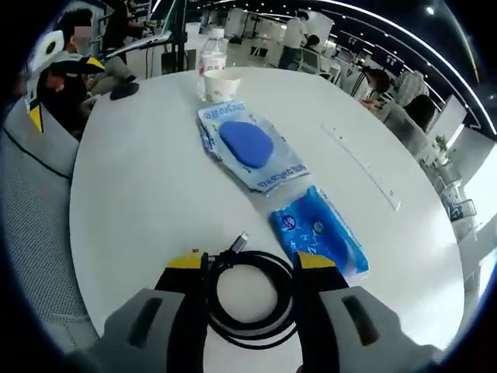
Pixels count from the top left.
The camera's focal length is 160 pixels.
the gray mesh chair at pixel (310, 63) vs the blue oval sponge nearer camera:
the blue oval sponge
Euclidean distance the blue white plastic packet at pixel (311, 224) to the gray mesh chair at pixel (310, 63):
2850 mm
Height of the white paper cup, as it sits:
81 mm
